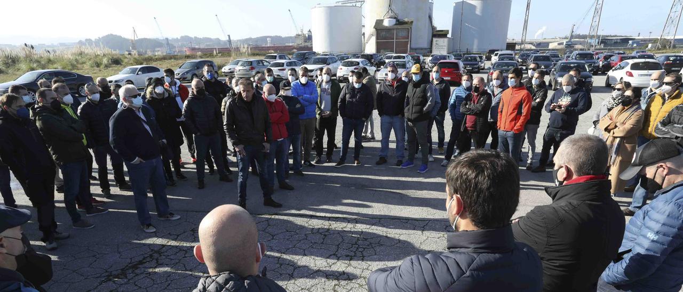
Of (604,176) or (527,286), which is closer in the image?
(527,286)

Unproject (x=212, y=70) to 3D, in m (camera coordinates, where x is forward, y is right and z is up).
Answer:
(8.03, -2.87, 1.67)

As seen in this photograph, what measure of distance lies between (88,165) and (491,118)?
634 centimetres

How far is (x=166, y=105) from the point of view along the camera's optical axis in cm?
611

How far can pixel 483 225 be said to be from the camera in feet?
4.51

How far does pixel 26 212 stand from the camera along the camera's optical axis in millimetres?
1922

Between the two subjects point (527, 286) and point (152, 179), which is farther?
point (152, 179)

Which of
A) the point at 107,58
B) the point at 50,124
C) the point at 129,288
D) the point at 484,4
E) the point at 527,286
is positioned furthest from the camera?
the point at 484,4

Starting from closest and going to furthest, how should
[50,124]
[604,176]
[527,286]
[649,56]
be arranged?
[527,286] < [604,176] < [50,124] < [649,56]

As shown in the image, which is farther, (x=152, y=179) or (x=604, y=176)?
(x=152, y=179)

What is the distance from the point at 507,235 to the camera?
136 centimetres

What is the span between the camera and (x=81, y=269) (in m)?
3.74

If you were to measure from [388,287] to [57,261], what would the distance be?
13.6 feet

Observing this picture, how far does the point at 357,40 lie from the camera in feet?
170

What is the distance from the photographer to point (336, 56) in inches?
1170

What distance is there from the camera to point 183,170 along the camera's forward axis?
6.82 meters

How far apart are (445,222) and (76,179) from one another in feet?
15.3

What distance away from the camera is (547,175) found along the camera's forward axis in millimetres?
6180

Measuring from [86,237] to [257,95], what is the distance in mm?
2757

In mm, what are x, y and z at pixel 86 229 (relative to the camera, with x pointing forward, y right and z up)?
(4598, -3242, -1067)

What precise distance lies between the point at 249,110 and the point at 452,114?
378 centimetres

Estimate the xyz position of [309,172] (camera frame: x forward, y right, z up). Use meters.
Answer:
(6.63, -0.58, -0.48)

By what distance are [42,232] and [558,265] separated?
5329 millimetres
